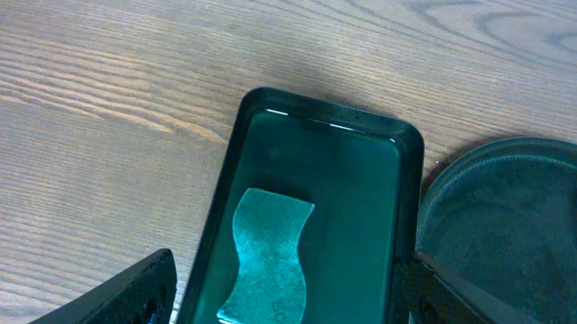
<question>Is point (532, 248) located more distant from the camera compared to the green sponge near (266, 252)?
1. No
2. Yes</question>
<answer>2</answer>
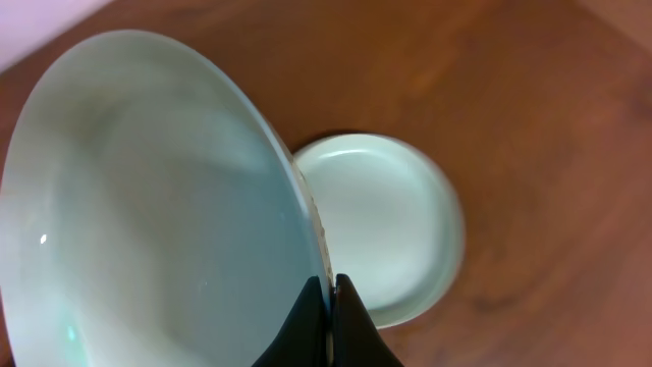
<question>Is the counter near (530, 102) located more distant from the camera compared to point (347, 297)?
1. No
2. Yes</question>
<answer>2</answer>
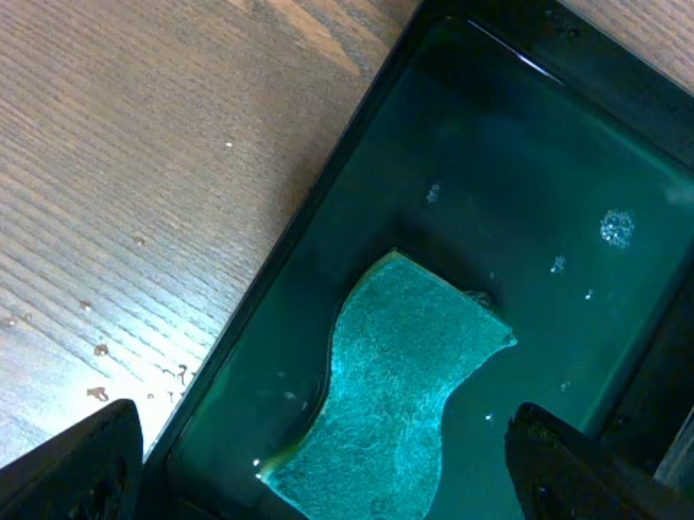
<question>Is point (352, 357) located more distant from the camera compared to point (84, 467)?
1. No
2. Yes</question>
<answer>2</answer>
